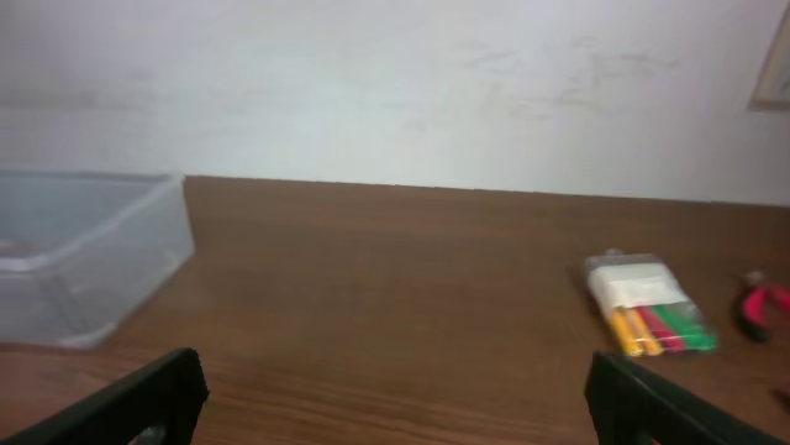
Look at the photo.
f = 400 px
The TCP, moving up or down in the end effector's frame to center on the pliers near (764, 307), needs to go 15.1 cm down.
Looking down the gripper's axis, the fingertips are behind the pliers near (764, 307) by 22.8 cm.
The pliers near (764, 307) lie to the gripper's right.
